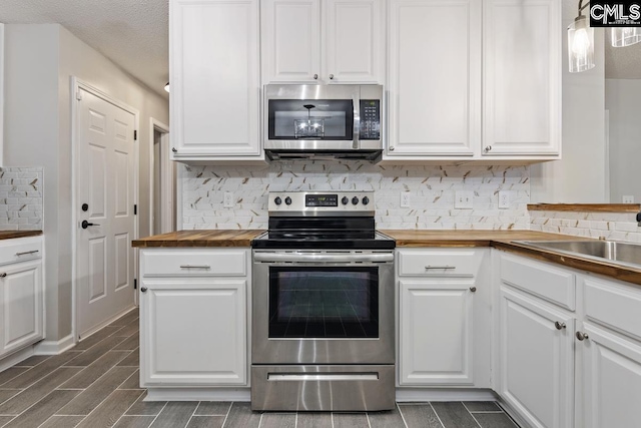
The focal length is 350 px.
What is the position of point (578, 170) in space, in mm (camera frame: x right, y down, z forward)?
(1708, -285, 2344)

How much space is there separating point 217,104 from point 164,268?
3.23 ft

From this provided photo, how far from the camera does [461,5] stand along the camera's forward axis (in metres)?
2.09

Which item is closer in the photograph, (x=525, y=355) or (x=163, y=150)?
(x=525, y=355)

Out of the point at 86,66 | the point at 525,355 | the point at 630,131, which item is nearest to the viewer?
the point at 525,355

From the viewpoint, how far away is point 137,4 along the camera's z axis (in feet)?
7.84

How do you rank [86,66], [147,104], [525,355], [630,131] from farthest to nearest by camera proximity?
1. [147,104]
2. [86,66]
3. [630,131]
4. [525,355]

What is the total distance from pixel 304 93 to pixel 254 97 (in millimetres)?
303

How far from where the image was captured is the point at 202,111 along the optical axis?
6.88ft

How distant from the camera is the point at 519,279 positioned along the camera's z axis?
1632 mm

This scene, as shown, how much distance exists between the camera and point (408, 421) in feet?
5.74

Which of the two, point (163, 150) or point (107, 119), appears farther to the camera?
point (163, 150)

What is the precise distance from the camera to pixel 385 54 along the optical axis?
2113mm

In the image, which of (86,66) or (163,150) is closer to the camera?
(86,66)

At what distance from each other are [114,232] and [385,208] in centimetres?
252

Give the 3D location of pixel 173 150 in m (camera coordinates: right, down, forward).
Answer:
(-0.87, -0.37, 2.10)

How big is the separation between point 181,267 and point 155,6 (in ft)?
6.00

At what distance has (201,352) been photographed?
6.07 feet

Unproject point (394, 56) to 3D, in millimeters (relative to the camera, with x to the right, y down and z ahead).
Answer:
(436, -932, 2098)

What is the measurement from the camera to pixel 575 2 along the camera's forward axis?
2.28 metres

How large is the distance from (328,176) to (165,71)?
223 centimetres

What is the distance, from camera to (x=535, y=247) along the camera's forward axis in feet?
5.06

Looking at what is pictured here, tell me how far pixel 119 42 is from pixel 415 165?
2.60 m
